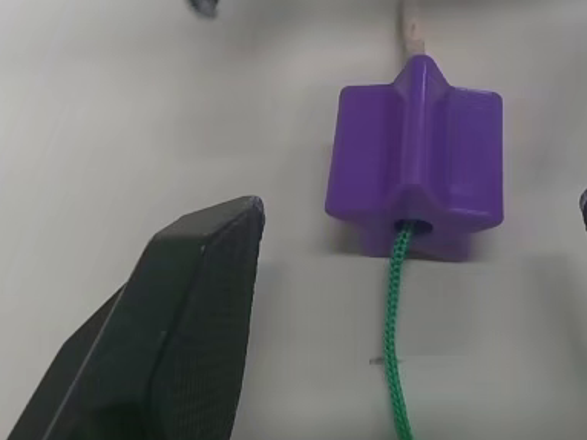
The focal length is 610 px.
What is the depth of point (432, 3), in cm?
15.1
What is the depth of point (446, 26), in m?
0.146
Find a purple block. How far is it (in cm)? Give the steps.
Pixel: (419, 140)
Endpoints: (333, 151), (501, 161)
Apparent size = sqrt((501 - 333)^2 + (161 - 151)^2) = 168 px
Physical size ≈ 2.9 cm
Depth = focal length * physical size / apparent size = 610 * 2.9 / 168 = 10.5 cm
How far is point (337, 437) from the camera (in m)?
0.096
